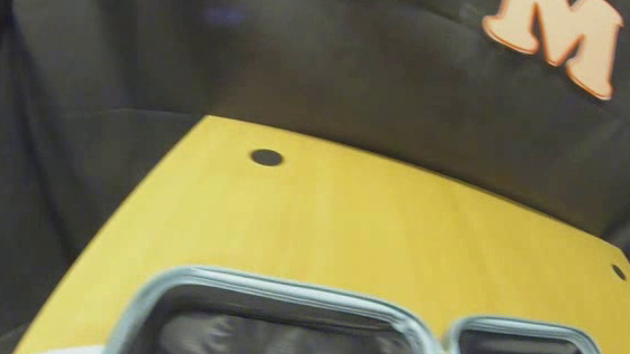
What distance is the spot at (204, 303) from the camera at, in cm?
approx. 23.0 centimetres
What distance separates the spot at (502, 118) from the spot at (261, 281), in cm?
approx. 57.3 centimetres
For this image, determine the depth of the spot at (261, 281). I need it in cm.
approx. 24.1 centimetres
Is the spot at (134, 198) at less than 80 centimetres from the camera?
yes
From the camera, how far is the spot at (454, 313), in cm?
approx. 35.6 centimetres
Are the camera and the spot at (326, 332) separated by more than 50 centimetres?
no
